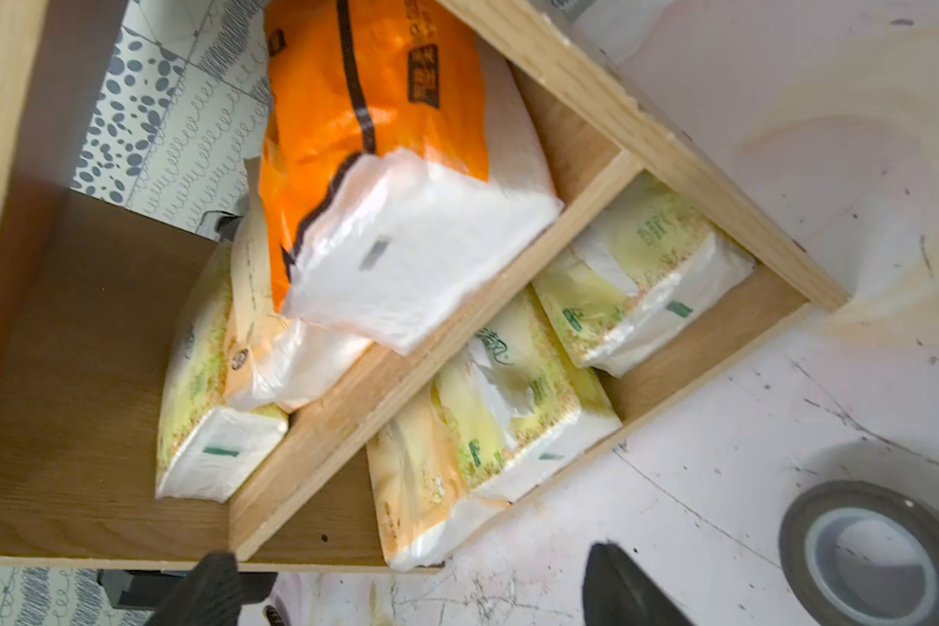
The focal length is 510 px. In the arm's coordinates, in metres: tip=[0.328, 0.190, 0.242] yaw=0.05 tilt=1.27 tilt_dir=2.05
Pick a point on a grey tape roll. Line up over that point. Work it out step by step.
Grey tape roll: at (879, 568)
Going straight down, the gripper lands at: (825, 616)
Gap right in the picture ~ 0.018 m
Gap up in the picture ~ 0.015 m
Picture right, in the arm's axes = (cos(yaw), sin(yaw)) = (cos(0.05), sin(0.05)) = (0.999, 0.050)
Picture up, in the arm's axes = (-sin(yaw), cos(yaw)) = (-0.050, 0.999)
Move = gap right * picture right + gap up * picture up = 0.018 * (0.999, 0.050) + 0.015 * (-0.050, 0.999) = (0.017, 0.016) m
Goal = tip + move = (0.328, 0.190) + (0.017, 0.016) = (0.345, 0.206) m
Length of the move = sqrt(0.017**2 + 0.016**2) = 0.023 m
Lined up before moving (within 0.02 m)? 0.023 >= 0.02, so no
